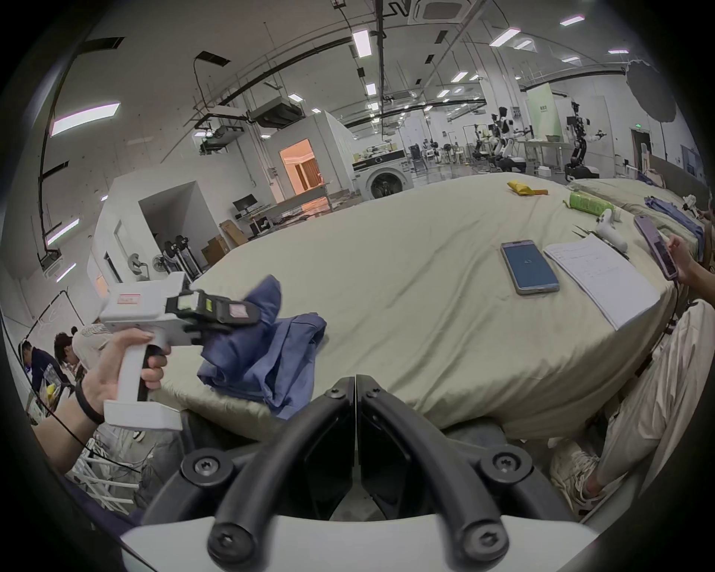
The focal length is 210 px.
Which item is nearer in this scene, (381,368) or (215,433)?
(381,368)

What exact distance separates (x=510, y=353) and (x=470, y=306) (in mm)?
96

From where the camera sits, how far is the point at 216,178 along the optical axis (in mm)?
4843

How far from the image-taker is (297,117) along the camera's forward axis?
5242 millimetres

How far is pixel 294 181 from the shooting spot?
6790mm

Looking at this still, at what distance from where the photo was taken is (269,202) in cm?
636.4

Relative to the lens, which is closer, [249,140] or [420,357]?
[420,357]

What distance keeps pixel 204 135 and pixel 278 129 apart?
8.475 ft

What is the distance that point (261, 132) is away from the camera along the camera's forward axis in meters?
5.60

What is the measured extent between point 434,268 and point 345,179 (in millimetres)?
7100

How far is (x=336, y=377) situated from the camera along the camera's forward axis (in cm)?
25.3

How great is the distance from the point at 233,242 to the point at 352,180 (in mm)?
4247

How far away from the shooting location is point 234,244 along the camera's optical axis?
17.329 feet

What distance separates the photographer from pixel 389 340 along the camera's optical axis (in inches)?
10.93

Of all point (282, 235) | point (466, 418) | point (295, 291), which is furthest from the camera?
point (282, 235)

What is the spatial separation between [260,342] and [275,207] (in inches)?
86.27

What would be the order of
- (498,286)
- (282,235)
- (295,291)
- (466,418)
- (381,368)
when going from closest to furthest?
(466,418) < (381,368) < (498,286) < (295,291) < (282,235)

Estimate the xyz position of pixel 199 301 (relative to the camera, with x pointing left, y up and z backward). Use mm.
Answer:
(204, -18, -222)

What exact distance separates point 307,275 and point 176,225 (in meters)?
7.08

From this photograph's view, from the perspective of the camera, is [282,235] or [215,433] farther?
[282,235]

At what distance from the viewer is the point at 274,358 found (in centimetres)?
27.6

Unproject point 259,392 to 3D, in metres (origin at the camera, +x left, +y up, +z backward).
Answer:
(0.138, -0.148, -0.253)

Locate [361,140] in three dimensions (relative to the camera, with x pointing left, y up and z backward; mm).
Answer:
(-142, 5822, -7158)
